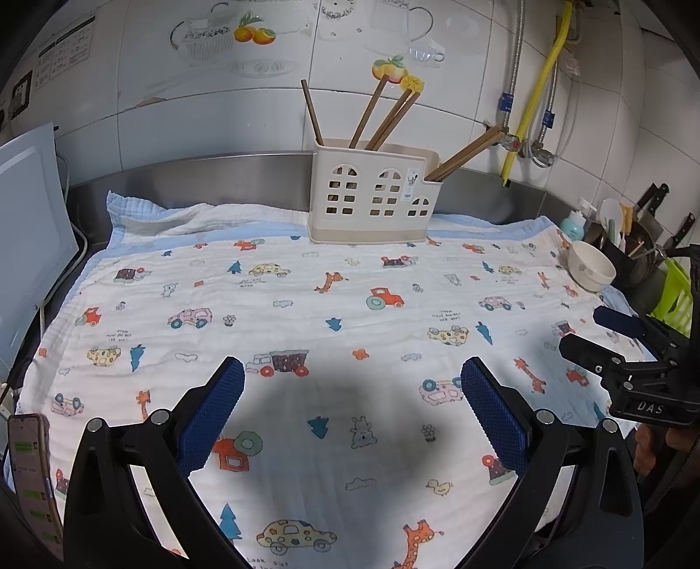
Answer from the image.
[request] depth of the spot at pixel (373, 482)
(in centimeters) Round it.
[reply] 15 centimetres
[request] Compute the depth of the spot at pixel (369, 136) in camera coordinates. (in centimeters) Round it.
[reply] 42 centimetres
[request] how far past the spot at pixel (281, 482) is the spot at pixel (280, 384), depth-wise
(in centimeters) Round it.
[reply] 6 centimetres
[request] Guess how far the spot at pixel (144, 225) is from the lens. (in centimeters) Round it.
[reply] 33 centimetres
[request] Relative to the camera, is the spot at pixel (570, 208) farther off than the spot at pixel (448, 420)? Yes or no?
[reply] yes
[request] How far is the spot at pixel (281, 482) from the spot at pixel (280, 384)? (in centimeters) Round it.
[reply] 8 centimetres
